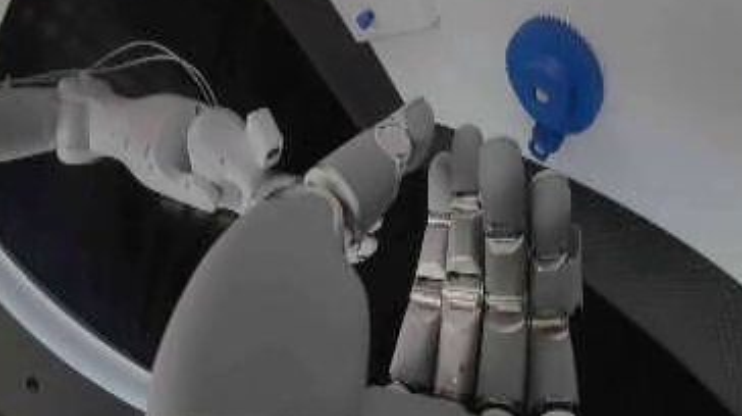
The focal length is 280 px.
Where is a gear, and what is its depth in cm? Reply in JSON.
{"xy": [553, 78], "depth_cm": 11.9}
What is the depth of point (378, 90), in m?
0.408
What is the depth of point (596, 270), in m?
0.230
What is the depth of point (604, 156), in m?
0.138
